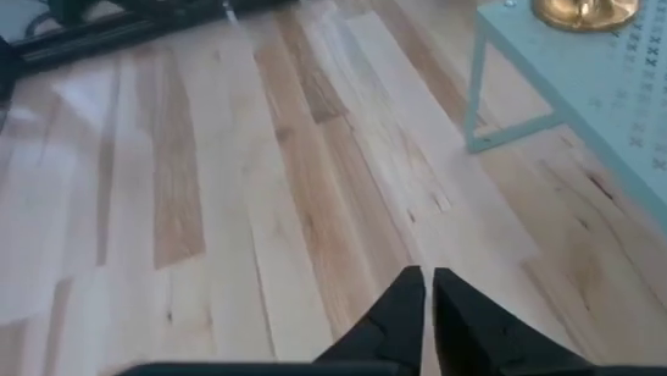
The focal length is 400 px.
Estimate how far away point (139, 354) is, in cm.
29.6
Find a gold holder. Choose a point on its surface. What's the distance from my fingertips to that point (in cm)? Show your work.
Where the fingertips would meet: pixel (428, 283), depth ≈ 10.9 cm
Gold holder: pixel (578, 12), depth ≈ 24.1 cm
Ahead = object depth − fingertip depth = 24.1 − 10.9 = 13.2 cm
Right of the fingertips ≈ 10.5 cm
Down from the fingertips ≈ -14.2 cm
Distance = √(ahead² + right² + down²) = √(13.2² + 10.5² + (-14.2)²) = 22.0 cm
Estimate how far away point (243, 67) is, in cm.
49.3
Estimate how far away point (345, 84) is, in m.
0.45
